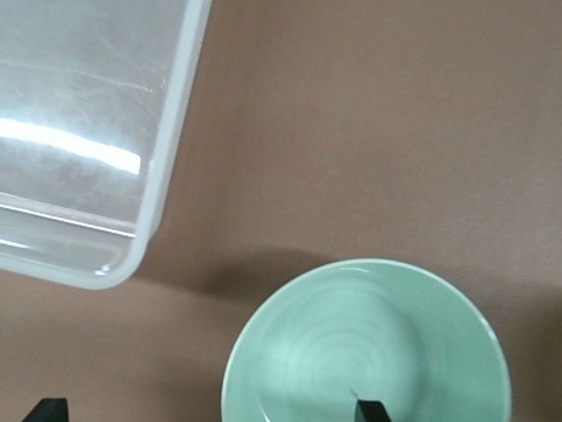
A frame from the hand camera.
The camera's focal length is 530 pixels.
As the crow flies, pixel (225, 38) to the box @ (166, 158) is 0.116 m.
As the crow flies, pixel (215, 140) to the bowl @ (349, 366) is 0.128 m.
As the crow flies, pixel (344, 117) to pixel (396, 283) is 0.083 m.
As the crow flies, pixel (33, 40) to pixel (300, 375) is 0.205 m.
